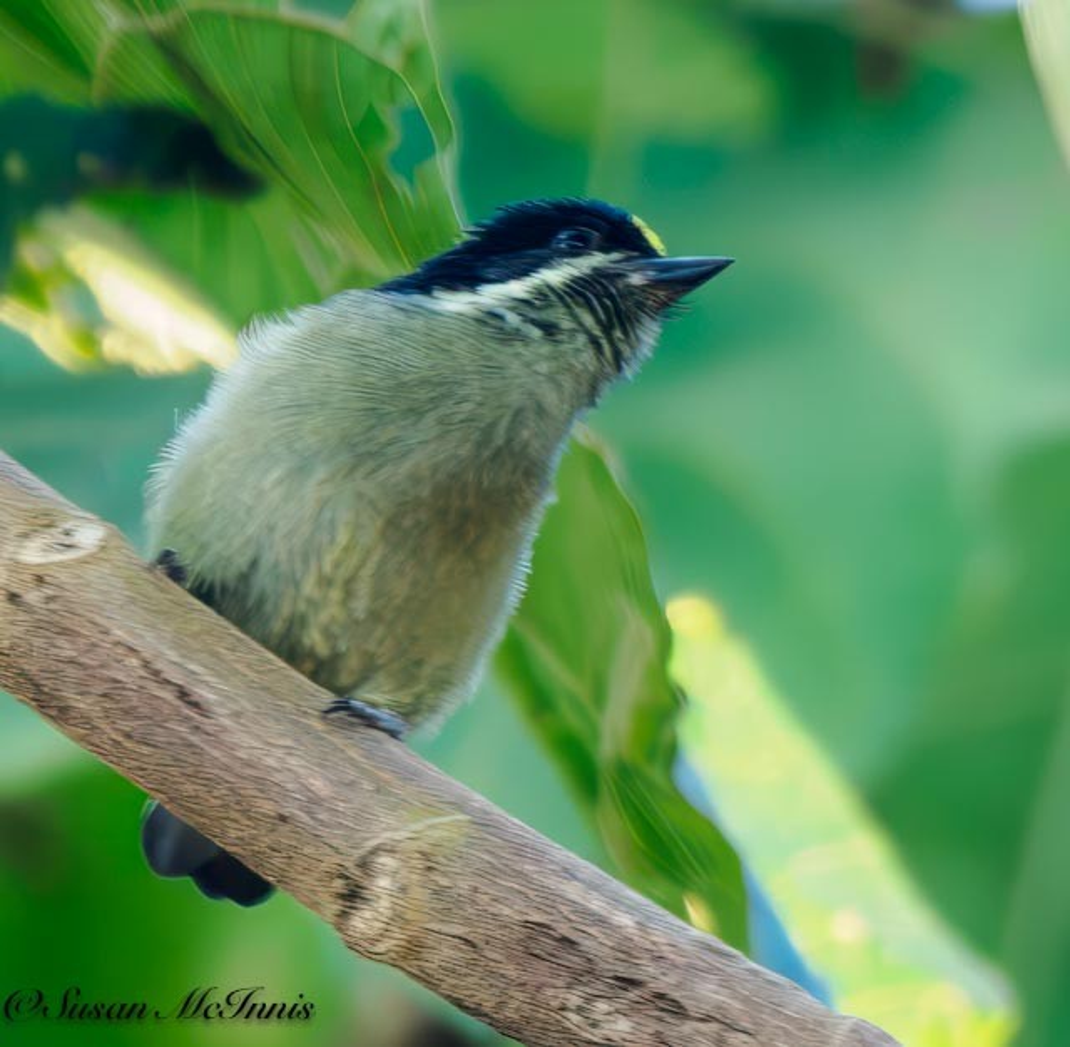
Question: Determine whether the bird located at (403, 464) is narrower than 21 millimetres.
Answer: nope

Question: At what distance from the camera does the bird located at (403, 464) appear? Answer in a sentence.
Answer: That's 278 millimetres.

